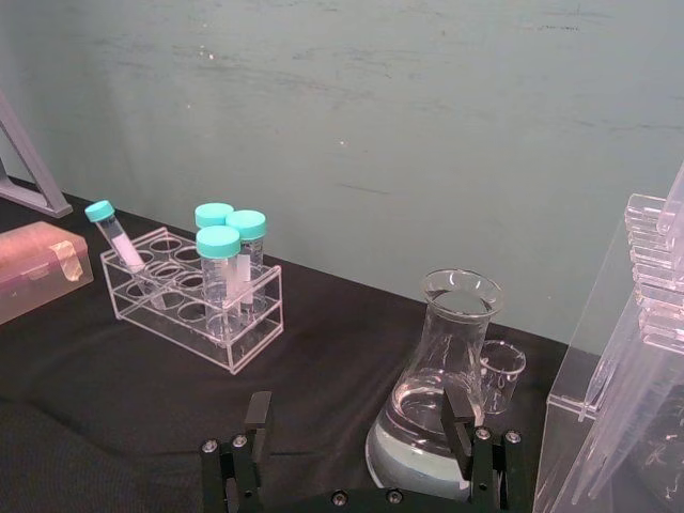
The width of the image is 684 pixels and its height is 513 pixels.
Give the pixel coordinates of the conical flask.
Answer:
(434, 395)

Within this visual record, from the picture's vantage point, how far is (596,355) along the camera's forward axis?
0.326 m

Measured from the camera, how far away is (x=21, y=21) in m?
1.102

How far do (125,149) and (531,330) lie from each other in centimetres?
110.7

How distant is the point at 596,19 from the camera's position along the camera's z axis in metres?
0.564

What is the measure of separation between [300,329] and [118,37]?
938mm

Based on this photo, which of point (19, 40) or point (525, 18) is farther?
point (19, 40)

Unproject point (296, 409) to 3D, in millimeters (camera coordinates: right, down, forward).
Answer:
(-35, 123, 339)

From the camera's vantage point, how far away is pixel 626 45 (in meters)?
0.560

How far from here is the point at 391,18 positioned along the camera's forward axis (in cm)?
69.0

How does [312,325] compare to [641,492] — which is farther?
[312,325]

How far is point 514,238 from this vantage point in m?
0.756

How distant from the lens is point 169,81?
37.97 inches

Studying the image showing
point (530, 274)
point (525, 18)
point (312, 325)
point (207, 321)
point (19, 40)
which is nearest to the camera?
point (207, 321)

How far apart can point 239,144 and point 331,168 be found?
0.237 m

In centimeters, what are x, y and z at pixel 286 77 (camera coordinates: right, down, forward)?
(-10.5, -35.6, 82.6)

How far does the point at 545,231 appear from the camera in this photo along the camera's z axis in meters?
0.723

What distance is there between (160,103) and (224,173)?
22.9 cm
